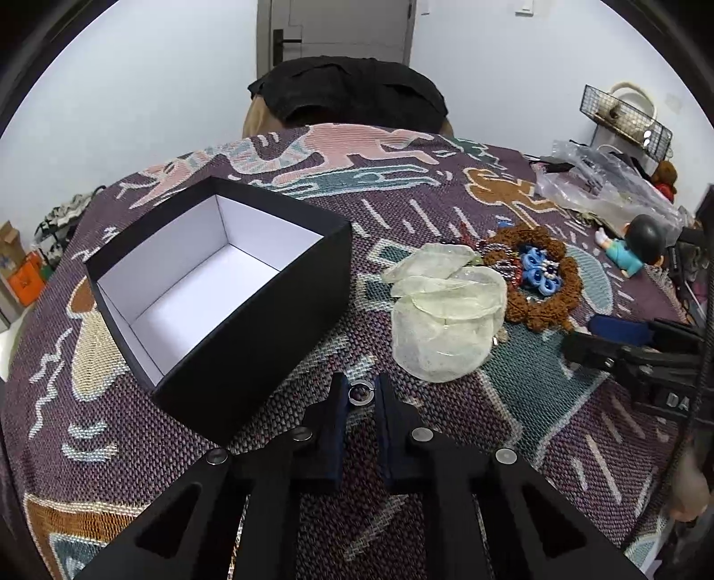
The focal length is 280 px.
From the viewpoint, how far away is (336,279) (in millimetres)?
128

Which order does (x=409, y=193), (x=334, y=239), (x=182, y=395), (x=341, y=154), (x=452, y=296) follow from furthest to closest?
(x=341, y=154)
(x=409, y=193)
(x=452, y=296)
(x=334, y=239)
(x=182, y=395)

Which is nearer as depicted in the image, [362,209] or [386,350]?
[386,350]

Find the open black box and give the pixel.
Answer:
[223, 308]

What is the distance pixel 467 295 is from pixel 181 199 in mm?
184

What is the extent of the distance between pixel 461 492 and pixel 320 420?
0.174 ft

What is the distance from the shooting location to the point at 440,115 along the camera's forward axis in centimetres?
53.6

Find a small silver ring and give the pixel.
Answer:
[360,393]

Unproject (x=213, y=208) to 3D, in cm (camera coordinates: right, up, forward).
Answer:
(-10.1, 7.1, 16.3)

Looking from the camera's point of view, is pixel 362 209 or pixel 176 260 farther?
pixel 362 209

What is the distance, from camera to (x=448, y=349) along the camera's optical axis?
0.13 metres

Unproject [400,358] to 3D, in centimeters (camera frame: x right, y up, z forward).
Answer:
(2.1, -2.5, 13.7)

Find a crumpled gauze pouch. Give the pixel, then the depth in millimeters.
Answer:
(446, 308), 140 millimeters

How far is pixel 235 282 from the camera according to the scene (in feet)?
0.56

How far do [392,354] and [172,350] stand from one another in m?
0.13

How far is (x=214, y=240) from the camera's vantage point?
179 millimetres

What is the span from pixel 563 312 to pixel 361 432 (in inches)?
5.93

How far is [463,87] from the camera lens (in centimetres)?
90.8

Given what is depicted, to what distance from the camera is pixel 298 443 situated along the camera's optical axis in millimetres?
75

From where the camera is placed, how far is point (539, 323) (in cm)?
14.9
